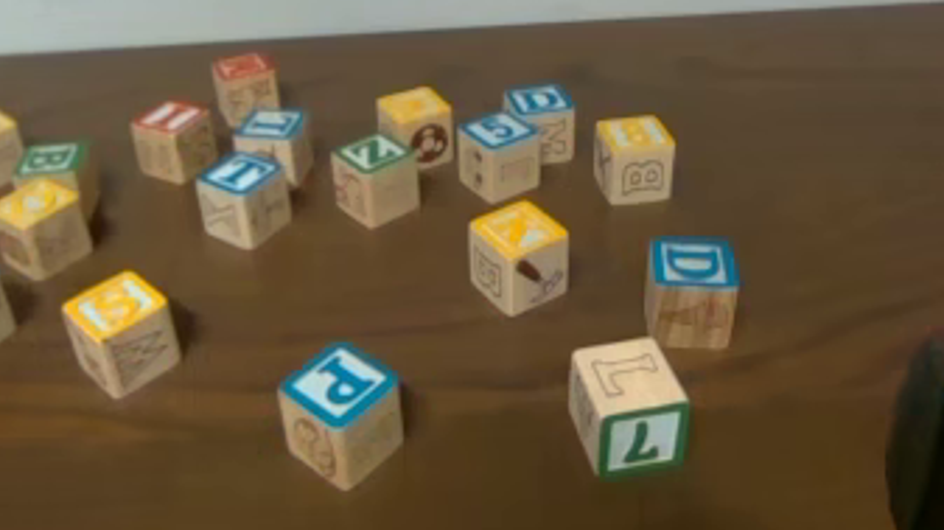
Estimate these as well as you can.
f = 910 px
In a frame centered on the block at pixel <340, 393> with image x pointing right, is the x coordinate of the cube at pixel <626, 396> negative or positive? positive
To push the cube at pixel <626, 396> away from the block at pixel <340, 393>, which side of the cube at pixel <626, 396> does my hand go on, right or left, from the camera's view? left
